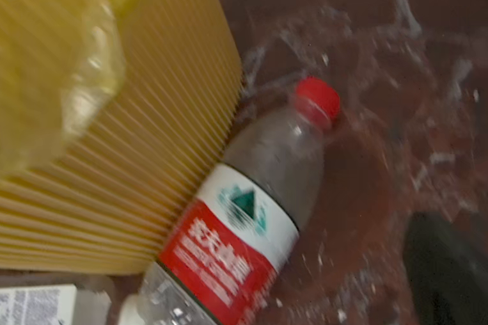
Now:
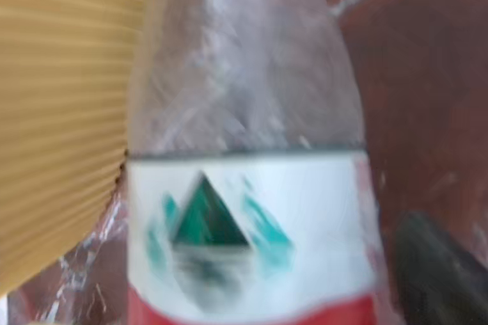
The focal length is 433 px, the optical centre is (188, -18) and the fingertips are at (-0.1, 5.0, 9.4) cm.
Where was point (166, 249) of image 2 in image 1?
[226, 200]
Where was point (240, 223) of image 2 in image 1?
[256, 210]
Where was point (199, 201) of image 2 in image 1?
[248, 194]
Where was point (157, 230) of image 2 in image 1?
[226, 191]
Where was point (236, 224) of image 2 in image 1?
[254, 209]
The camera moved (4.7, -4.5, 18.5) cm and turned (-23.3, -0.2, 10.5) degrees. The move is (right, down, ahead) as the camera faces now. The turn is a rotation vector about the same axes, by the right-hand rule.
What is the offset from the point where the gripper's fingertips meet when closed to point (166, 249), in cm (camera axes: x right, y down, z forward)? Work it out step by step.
Same point in image 1: (226, 200)
Lens distortion: small, but non-square pixels can throw off triangulation
Depth by eye ≈ 9.0 cm
Right of the camera ≈ -0.4 cm
Down from the camera ≈ 5.2 cm
Offset = (right, down, depth) - fingertips = (-0.4, 5.2, 9.0) - (-0.1, 5.0, 9.4) = (-0.3, 0.2, -0.4) cm
Would the fingertips close on that exact spot? yes
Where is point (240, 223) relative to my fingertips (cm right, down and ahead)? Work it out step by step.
Same point in image 1: (256, 210)
Lens distortion: small, but non-square pixels can throw off triangulation
Depth by eye ≈ 8.6 cm
Right of the camera ≈ 1.0 cm
Down from the camera ≈ 4.5 cm
Offset = (right, down, depth) - fingertips = (1.0, 4.5, 8.6) - (-0.1, 5.0, 9.4) = (1.1, -0.5, -0.8) cm
Would the fingertips close on that exact spot? yes
